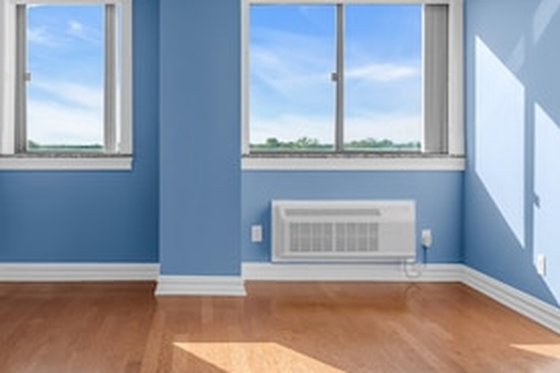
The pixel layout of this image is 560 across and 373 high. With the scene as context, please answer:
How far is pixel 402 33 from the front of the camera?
5033 millimetres

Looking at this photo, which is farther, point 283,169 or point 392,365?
point 283,169

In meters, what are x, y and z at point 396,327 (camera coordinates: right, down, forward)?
(0.69, 0.86, 3.75)

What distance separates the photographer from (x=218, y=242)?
14.1ft

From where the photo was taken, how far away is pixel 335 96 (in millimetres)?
4949

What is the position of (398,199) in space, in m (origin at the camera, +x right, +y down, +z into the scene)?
(0.94, 0.09, 4.89)

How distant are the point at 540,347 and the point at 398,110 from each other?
7.32ft

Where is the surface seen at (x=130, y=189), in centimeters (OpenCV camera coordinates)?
(-126, 2, 464)

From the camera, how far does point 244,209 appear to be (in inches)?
186

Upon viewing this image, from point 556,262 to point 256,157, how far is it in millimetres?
2189

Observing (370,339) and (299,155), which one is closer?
(370,339)

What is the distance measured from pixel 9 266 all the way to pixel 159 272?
1.33 metres

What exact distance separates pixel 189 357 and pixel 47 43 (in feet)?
9.94

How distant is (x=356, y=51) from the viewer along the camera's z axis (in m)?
4.97

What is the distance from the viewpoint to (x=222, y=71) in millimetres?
4202

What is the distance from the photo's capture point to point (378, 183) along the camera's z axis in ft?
16.0

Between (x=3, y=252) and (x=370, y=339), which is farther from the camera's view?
(x=3, y=252)

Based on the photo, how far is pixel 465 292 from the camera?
4.66m

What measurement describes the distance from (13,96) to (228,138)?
6.32ft

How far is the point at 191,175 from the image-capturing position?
4238mm

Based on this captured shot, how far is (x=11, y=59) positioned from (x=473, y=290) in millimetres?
4168
